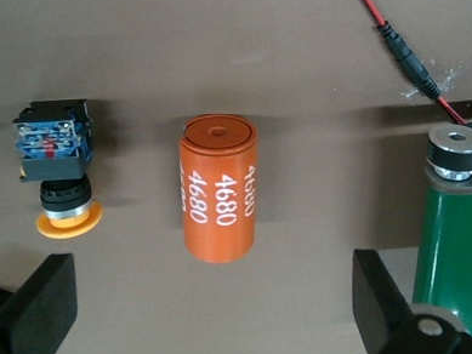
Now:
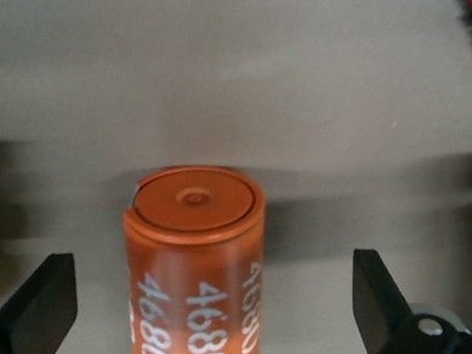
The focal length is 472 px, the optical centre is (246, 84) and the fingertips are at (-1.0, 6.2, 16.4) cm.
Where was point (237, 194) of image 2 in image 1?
[241, 129]
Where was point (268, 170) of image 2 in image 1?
[260, 116]
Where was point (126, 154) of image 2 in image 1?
[176, 108]
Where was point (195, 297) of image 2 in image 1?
[219, 182]
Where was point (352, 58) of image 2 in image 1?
[308, 52]
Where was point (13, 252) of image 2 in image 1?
[109, 165]
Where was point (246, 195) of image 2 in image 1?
[247, 130]
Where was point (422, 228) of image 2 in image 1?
[354, 151]
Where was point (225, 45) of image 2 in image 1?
[233, 45]
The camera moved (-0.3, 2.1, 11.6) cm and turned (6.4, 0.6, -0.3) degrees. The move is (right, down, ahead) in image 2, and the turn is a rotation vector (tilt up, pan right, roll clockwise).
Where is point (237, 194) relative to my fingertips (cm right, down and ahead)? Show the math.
Same point in image 1: (241, 129)
Lens distortion: small, but there's too little parallax to triangulate reliably
Depth by eye ≈ 15.4 cm
Right of the camera = (x - centre x) * depth / focal length = (237 - 246) * 15.4 / 472 = -0.3 cm
Down from the camera = (y - centre y) * depth / focal length = (194 - 84) * 15.4 / 472 = 3.6 cm
Offset = (right, down, depth) - fingertips = (-0.3, 3.6, 15.4) - (-1.0, 6.2, 16.4) = (0.7, -2.6, -1.0) cm
If I closed now, would that point be between the fingertips? no
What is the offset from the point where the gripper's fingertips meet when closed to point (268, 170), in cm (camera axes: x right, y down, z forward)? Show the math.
Same point in image 1: (260, 116)
Lens distortion: small, but there's too little parallax to triangulate reliably
Depth by eye ≈ 17.4 cm
Right of the camera = (x - centre x) * depth / focal length = (268 - 246) * 17.4 / 472 = 0.8 cm
Down from the camera = (y - centre y) * depth / focal length = (170 - 84) * 17.4 / 472 = 3.2 cm
Offset = (right, down, depth) - fingertips = (0.8, 3.2, 17.4) - (-1.0, 6.2, 16.4) = (1.8, -3.0, 1.0) cm
If I closed now, would that point be between the fingertips? no
